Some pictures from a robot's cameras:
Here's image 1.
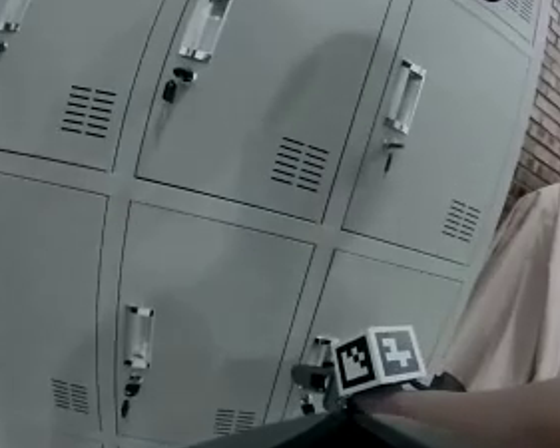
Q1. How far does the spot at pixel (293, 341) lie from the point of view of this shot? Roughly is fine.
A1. Roughly 0.42 m.

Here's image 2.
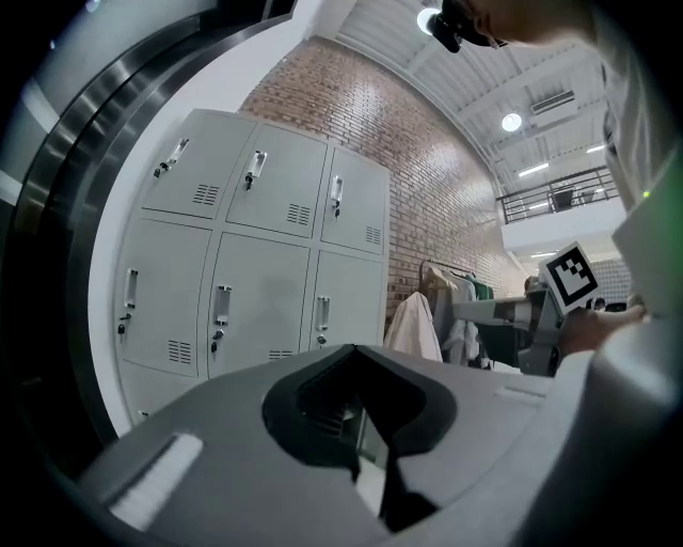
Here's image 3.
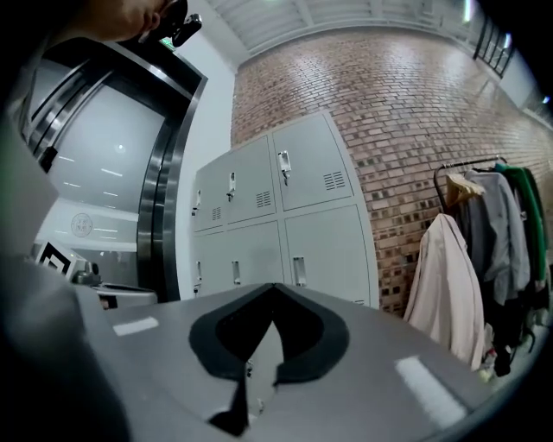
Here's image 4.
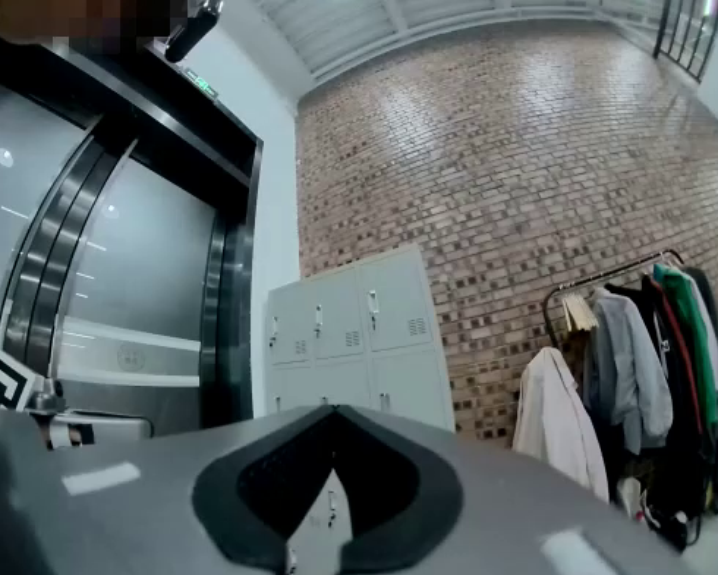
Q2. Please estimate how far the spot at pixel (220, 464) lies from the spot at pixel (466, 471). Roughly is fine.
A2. Roughly 0.07 m.

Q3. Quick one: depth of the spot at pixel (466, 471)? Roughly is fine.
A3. Roughly 0.05 m.

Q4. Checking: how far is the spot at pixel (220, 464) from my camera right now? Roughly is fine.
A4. Roughly 0.05 m.

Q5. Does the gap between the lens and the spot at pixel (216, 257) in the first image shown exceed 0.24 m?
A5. Yes.

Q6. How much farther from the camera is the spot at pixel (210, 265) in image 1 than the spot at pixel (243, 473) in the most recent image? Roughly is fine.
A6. 0.35 m.

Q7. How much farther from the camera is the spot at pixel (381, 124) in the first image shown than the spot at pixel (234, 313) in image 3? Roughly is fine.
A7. 0.34 m.

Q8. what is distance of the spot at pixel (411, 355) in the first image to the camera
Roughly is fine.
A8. Roughly 0.26 m.

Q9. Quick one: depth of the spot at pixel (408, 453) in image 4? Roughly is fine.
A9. Roughly 0.06 m.

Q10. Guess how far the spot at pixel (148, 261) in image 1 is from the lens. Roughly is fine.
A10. Roughly 0.38 m.

